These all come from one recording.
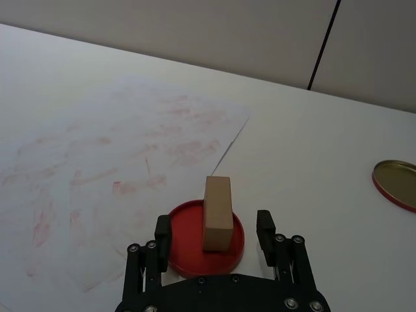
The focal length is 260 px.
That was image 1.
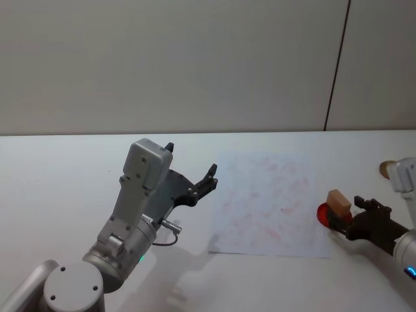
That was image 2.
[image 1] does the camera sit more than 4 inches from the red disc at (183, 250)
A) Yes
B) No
A
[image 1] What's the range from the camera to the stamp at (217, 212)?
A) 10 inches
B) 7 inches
B
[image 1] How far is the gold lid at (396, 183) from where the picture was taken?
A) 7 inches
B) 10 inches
B
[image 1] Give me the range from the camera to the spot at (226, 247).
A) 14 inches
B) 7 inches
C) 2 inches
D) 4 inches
B
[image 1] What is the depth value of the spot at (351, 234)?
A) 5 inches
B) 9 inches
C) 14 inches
B
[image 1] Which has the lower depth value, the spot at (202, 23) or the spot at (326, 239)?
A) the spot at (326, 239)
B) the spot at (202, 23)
A
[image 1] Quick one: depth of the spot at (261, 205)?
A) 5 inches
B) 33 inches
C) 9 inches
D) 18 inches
C
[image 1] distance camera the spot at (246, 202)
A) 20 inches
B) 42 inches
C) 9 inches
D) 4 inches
C
